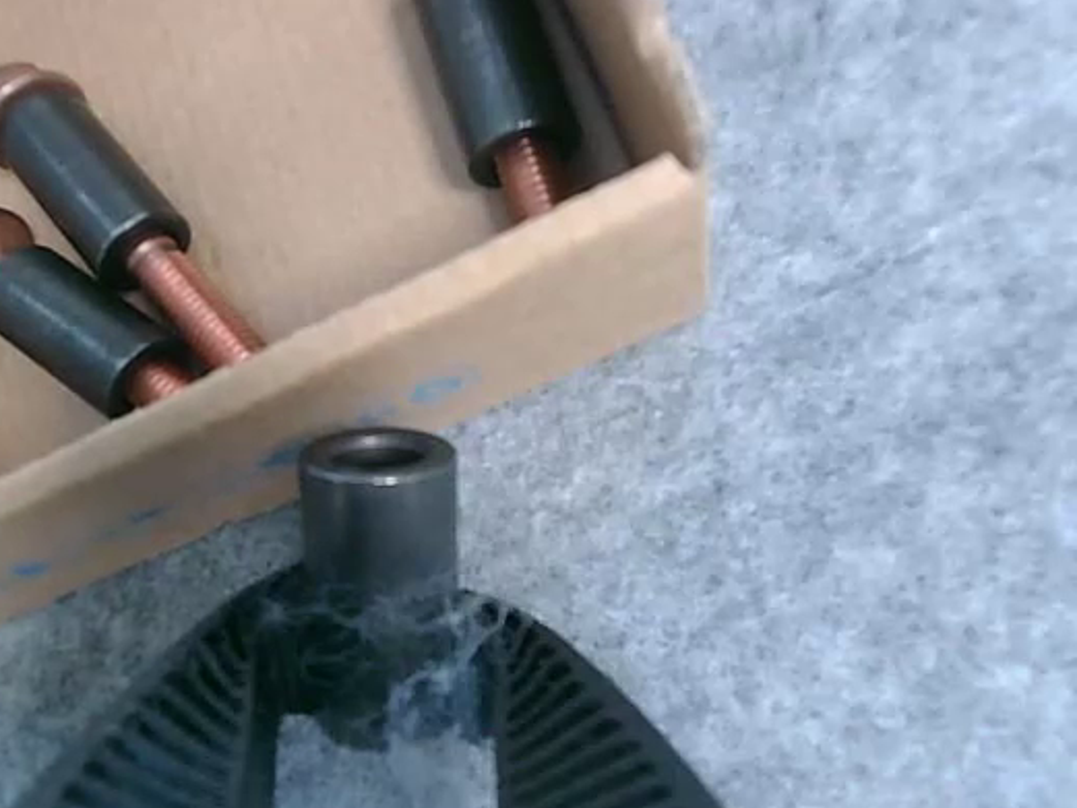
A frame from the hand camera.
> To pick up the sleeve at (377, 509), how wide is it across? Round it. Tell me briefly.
The sleeve at (377, 509) measures 2 cm across.
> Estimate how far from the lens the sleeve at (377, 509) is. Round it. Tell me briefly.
The distance between the lens and the sleeve at (377, 509) is 11 cm.
